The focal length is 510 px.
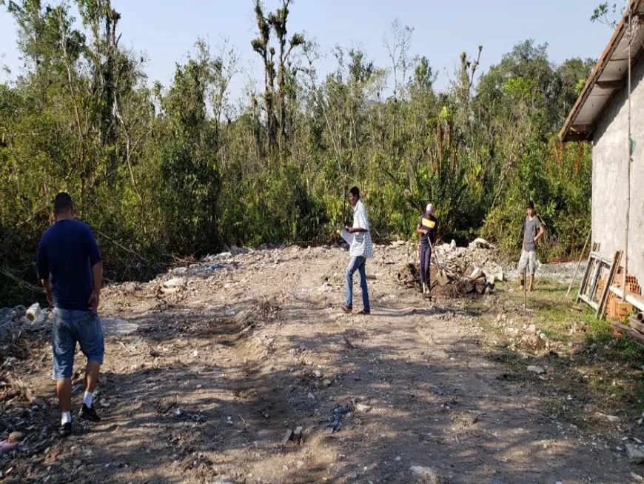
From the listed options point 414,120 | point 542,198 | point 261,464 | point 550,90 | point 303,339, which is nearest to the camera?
point 261,464

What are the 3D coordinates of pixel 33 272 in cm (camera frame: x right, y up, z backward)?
(-601, -63, -1072)

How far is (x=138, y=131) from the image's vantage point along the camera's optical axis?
15.2 metres

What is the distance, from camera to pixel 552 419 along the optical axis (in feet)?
15.1

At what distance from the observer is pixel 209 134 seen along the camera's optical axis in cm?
1503

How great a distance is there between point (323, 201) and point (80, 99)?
7.82 metres

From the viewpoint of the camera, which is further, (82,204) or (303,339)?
(82,204)

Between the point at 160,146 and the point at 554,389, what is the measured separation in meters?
11.8

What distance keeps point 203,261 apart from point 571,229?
32.1 ft

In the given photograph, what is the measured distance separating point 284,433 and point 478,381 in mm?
2317

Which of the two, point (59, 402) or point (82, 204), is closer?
point (59, 402)

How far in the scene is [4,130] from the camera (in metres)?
11.1

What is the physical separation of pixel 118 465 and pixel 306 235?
1303cm

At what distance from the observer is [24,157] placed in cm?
1073

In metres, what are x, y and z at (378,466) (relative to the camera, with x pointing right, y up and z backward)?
(0.41, -1.63, -3.75)

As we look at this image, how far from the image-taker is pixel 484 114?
92.3ft

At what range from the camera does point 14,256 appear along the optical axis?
10.4 meters

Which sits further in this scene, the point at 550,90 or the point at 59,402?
the point at 550,90

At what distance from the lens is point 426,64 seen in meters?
23.8

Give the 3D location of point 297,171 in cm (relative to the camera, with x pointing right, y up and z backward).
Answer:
(-81, 236, -1728)

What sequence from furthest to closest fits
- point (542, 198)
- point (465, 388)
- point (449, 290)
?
point (542, 198)
point (449, 290)
point (465, 388)

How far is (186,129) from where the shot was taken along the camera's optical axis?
48.3 ft

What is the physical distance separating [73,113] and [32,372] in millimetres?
8918
